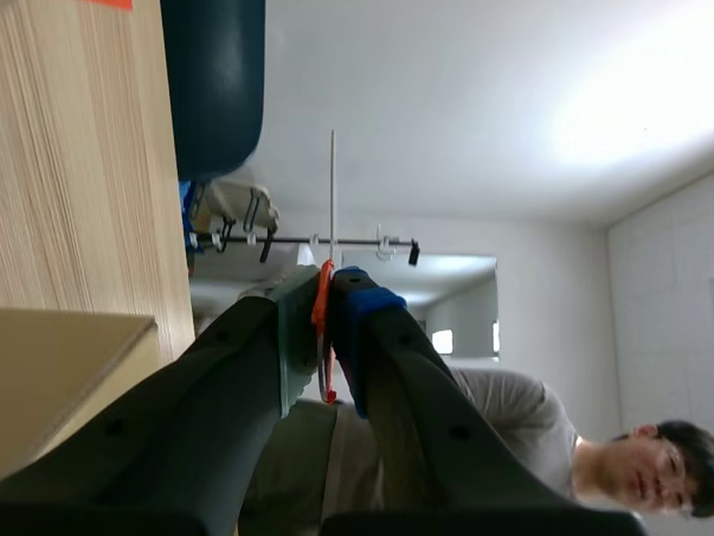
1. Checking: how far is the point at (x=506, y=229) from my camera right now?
Approximately 2.567 m.
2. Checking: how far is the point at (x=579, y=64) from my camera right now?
Approximately 1.285 m.
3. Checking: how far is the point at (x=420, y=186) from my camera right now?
Approximately 2.170 m.
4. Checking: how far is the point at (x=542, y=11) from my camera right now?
Approximately 1.108 m.
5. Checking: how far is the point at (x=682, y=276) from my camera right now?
Approximately 1.988 m.
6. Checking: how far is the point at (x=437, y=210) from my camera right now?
Approximately 2.459 m.
